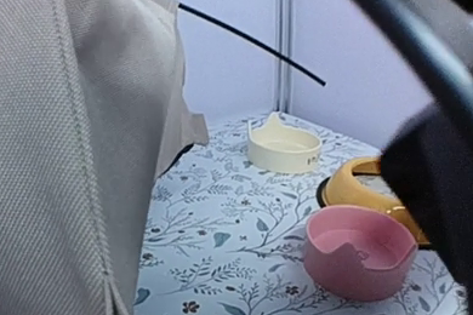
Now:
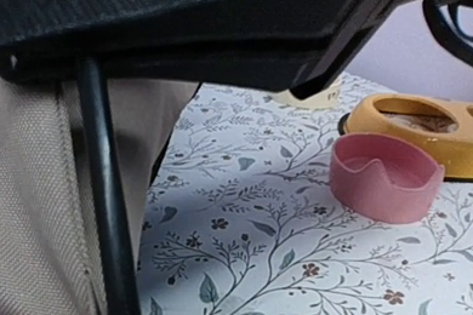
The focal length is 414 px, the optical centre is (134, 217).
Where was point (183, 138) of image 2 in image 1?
[161, 211]
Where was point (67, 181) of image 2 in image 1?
moved
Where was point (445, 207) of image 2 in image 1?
[420, 279]
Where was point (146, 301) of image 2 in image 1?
out of view
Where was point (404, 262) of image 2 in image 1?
out of view
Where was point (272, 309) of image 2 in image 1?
out of view
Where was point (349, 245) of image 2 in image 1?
out of view
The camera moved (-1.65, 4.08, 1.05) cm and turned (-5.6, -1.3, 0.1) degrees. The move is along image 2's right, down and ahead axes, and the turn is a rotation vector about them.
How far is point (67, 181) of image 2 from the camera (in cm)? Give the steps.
Same point in image 1: it moved, so can't triangulate
Estimated depth ≈ 8.7 cm
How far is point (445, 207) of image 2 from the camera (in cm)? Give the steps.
Same point in image 1: (420, 279)
Lens distortion: too large to triangulate
Estimated depth ≈ 36.1 cm
